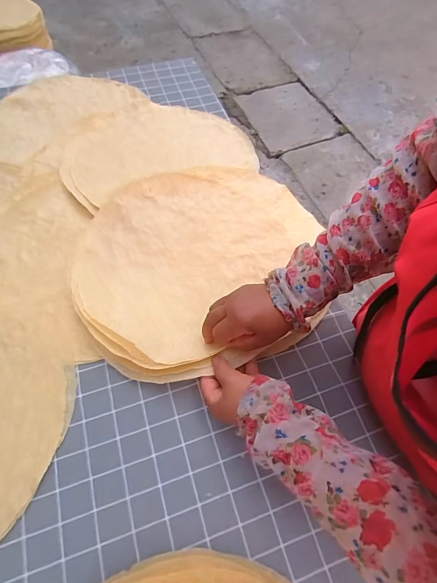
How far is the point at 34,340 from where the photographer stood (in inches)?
18.89

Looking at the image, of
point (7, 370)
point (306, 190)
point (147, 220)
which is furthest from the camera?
point (306, 190)

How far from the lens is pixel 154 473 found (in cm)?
41.0

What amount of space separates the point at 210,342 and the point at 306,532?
249 mm

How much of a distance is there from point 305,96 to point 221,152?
1701 millimetres

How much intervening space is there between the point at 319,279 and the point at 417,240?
0.441ft

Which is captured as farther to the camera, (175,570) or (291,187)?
(291,187)

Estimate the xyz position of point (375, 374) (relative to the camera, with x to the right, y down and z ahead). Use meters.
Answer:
(0.188, 0.099, 0.393)

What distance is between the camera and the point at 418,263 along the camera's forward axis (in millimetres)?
240

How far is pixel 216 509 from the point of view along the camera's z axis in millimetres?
389

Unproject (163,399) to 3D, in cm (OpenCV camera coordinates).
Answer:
(-7.6, 15.0, 45.4)

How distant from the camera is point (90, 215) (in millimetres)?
579

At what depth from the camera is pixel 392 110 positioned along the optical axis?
1.987 meters

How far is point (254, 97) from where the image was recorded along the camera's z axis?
6.735 ft

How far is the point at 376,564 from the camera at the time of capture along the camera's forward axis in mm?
244

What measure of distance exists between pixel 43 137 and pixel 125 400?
585 mm

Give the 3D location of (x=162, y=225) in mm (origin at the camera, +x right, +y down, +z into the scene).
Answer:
(-96, -113, 565)

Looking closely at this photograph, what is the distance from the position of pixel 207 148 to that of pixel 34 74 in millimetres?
821

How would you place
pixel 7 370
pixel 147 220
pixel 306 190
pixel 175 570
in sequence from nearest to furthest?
pixel 175 570 → pixel 7 370 → pixel 147 220 → pixel 306 190

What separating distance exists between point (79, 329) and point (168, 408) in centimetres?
18.2

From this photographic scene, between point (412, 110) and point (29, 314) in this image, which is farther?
point (412, 110)

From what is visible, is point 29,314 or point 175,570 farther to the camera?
point 29,314

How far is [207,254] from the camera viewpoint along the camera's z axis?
553 millimetres
